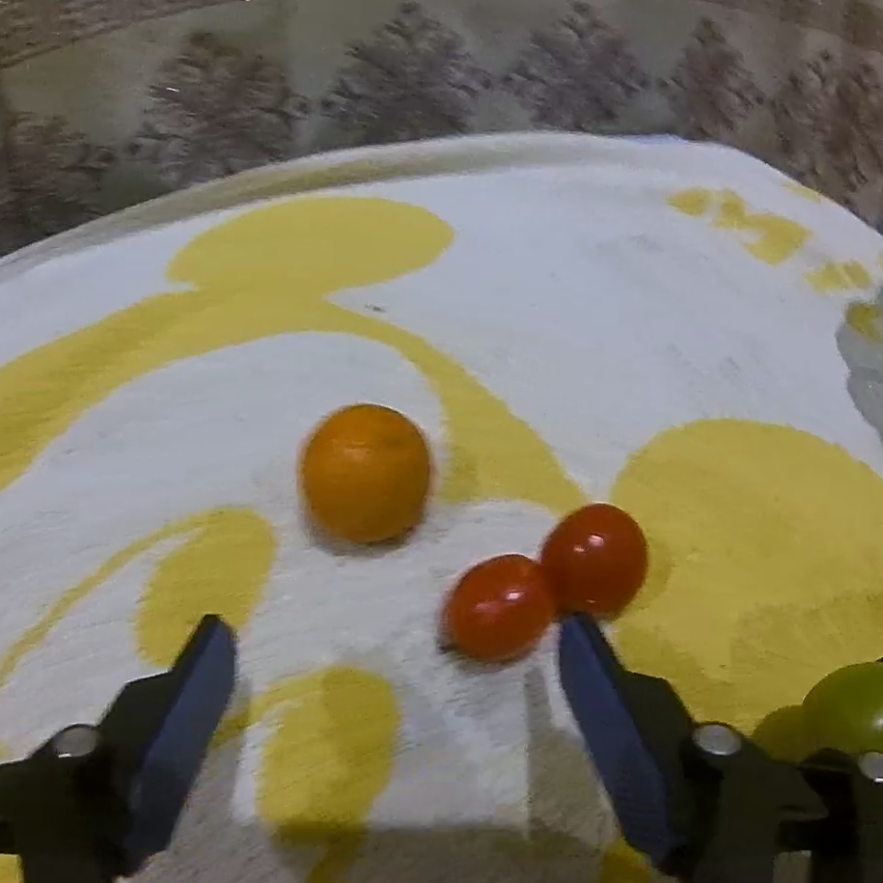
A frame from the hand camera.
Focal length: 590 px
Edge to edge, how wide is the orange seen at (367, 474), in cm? About 3.7 centimetres
